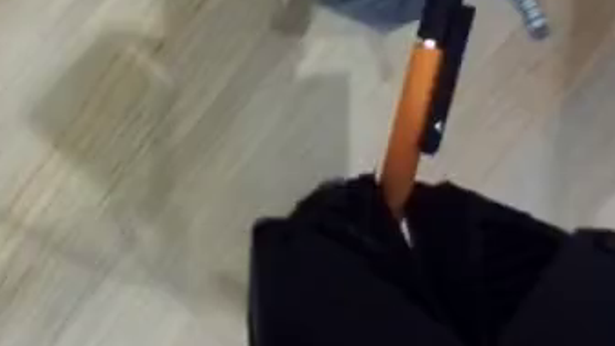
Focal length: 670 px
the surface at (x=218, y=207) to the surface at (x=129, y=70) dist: 3.5 inches.
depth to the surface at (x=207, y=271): 14.7 inches.
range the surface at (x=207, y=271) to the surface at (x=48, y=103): 5.0 inches.
